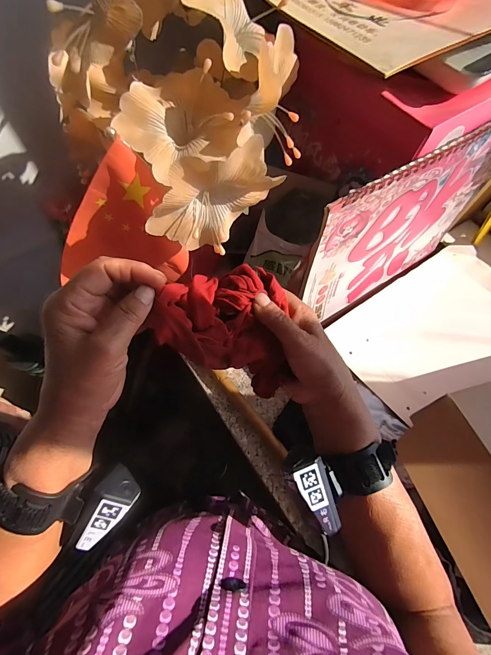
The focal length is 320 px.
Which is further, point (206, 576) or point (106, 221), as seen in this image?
point (106, 221)

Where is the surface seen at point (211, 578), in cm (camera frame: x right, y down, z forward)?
(-2.6, 18.5, 24.0)

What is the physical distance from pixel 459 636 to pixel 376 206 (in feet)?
1.276

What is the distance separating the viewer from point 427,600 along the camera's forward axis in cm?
27.6

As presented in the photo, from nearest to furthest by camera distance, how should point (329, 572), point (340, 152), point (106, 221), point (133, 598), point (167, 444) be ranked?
1. point (133, 598)
2. point (329, 572)
3. point (106, 221)
4. point (340, 152)
5. point (167, 444)

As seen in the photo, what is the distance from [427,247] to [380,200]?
0.301 m

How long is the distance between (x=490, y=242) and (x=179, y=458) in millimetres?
1118

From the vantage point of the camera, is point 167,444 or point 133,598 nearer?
point 133,598

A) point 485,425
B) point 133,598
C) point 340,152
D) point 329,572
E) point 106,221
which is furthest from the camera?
point 340,152

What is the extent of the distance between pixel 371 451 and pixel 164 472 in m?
1.072

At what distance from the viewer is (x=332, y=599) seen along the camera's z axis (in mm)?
237

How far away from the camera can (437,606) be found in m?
0.276

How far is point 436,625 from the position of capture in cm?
26.4

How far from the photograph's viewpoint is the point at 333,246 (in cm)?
38.2

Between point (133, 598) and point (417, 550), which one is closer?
point (133, 598)

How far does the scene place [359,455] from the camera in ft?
0.929

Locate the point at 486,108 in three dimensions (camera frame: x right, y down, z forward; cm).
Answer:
(26.0, -23.9, 35.8)

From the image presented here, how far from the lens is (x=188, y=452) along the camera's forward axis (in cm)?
120.5

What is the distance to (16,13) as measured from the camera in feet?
1.210

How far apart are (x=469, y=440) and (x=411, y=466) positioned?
0.211 ft

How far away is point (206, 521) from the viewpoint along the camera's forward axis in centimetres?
30.1

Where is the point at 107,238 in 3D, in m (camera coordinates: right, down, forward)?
(-0.146, -0.095, 0.334)

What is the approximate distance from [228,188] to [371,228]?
0.661 feet
